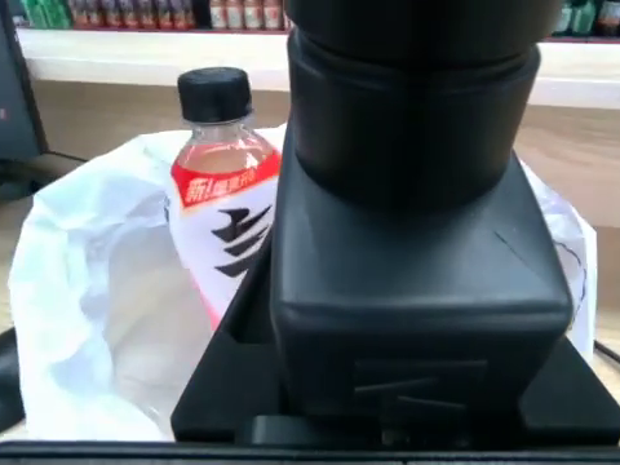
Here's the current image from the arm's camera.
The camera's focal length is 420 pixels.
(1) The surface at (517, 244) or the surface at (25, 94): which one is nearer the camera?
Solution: For the surface at (517, 244) versus the surface at (25, 94), closer to the camera is the surface at (517, 244).
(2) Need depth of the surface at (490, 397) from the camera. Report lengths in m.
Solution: The surface at (490, 397) has a depth from the camera of 0.062 metres.
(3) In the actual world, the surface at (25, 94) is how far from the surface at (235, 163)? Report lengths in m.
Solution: In the real scene, the surface at (25, 94) and the surface at (235, 163) are separated by 0.296 metres, point to point.
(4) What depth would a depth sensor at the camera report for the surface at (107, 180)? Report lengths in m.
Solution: Relative to the camera, the surface at (107, 180) sits at a depth of 0.253 metres.
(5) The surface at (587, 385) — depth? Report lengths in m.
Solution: The surface at (587, 385) lies at roughly 0.068 metres from the camera.
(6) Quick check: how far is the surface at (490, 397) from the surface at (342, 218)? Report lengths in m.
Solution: The actual distance between the surface at (490, 397) and the surface at (342, 218) is close to 0.035 metres.
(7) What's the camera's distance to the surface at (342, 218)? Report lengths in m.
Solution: The surface at (342, 218) appears at a camera distance of 0.060 metres.
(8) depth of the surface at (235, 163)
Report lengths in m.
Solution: Looking through the camera, the surface at (235, 163) is about 0.164 metres away.
